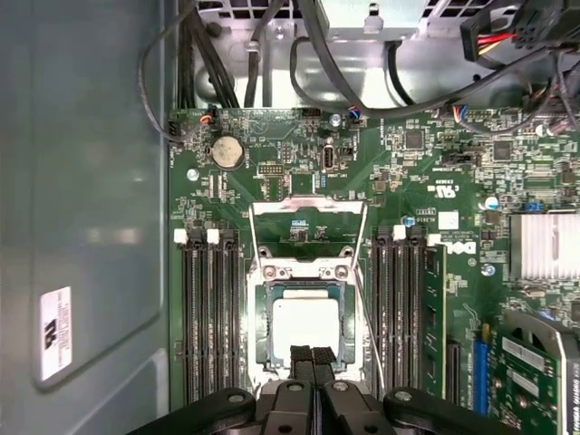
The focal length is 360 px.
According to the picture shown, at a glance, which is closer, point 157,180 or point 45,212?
point 45,212

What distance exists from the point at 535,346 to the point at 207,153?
0.22 metres

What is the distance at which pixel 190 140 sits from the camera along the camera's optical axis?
23.8cm

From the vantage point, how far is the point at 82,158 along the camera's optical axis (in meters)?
0.15

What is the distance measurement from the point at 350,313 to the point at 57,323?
164 millimetres

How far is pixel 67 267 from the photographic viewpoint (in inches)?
5.37

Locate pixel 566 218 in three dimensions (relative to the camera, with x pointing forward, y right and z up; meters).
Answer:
(0.226, 0.177, 0.002)

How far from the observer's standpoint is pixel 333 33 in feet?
0.53

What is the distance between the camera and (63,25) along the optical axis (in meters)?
0.14

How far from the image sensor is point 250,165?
9.35 inches

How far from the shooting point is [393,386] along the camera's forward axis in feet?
0.77

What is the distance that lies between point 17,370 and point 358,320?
0.18 meters

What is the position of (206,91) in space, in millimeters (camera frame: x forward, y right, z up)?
(254, -60, 93)

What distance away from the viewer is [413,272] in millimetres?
232

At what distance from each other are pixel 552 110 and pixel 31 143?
284 millimetres

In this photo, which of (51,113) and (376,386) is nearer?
(51,113)

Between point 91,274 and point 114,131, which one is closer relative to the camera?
point 91,274

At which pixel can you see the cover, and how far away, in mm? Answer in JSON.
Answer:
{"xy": [308, 208], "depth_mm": 236}
